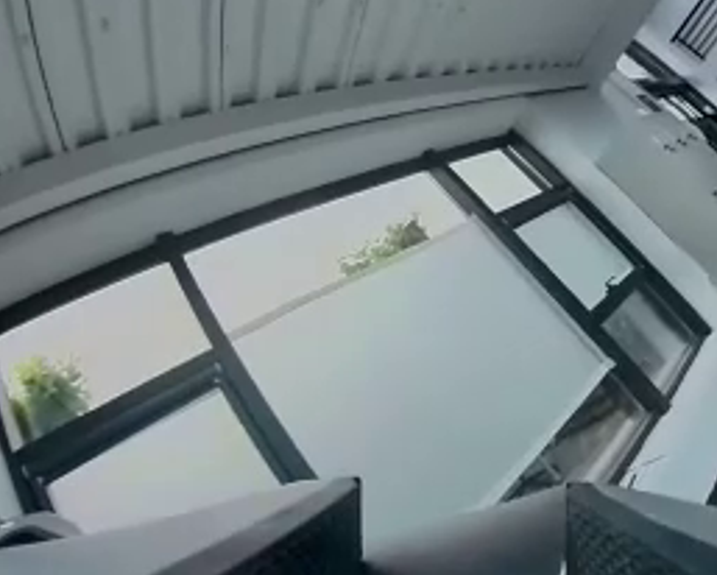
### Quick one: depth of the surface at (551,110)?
The z-distance from the camera to the surface at (551,110) is 9.7 ft.

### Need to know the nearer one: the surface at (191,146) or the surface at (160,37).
From the camera's viewpoint, the closer of the surface at (191,146) and the surface at (160,37) is the surface at (160,37).

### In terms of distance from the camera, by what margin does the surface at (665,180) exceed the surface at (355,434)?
Measured from the camera, the surface at (665,180) sits behind the surface at (355,434) by 1.5 ft.

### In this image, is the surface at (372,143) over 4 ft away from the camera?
Yes.

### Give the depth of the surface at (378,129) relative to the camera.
Seen from the camera, the surface at (378,129) lies at a depth of 7.6 ft.

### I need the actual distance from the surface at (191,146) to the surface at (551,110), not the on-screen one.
The segment joining the surface at (191,146) and the surface at (551,110) has a length of 8.6 ft.

